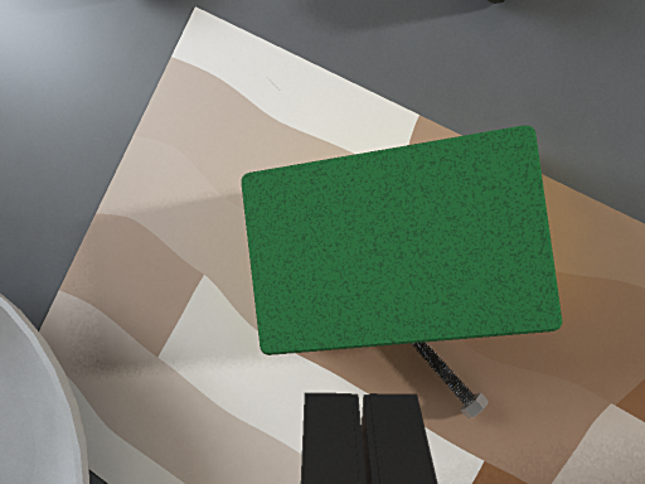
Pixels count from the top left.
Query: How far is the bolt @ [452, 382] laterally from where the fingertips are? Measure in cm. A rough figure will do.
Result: About 4 cm right, I think.
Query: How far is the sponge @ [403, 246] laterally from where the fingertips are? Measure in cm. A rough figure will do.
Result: About 2 cm right, I think.
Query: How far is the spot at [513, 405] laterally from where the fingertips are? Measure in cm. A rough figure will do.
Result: About 7 cm right, I think.
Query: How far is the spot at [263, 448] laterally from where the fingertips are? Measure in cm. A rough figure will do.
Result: About 3 cm left, I think.
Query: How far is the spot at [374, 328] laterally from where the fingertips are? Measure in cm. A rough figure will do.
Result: About 1 cm right, I think.
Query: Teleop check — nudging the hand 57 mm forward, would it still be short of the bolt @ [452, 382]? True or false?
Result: True
